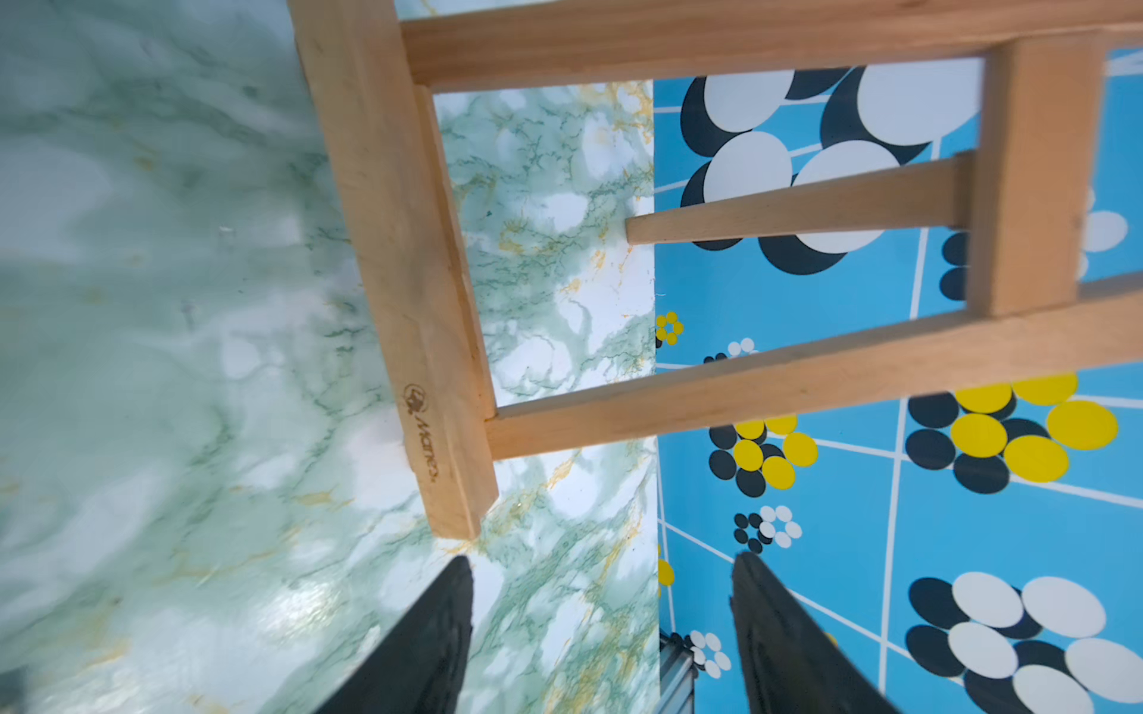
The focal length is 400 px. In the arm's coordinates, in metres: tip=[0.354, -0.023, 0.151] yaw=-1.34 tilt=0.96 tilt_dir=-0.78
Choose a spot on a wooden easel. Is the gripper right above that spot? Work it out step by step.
Wooden easel: at (1037, 325)
Where the gripper would land: (426, 493)
Gap right in the image ≈ 0.087 m
Gap up in the image ≈ 0.057 m
Image right, in the arm's axes = (cos(yaw), sin(yaw)) = (cos(-1.34), sin(-1.34)) = (0.229, -0.973)
Image up, in the arm's axes = (-sin(yaw), cos(yaw)) = (0.973, 0.229)
Move = gap right × image right + gap up × image up = 0.087 × (0.229, -0.973) + 0.057 × (0.973, 0.229) = (0.075, -0.072) m
Target = tip + move = (0.354, -0.023) + (0.075, -0.072) = (0.429, -0.095) m
Distance to move = √(0.075² + (-0.072)²) = 0.104 m
Lined up (within 0.02 m)? 0.104 ≥ 0.02, so no
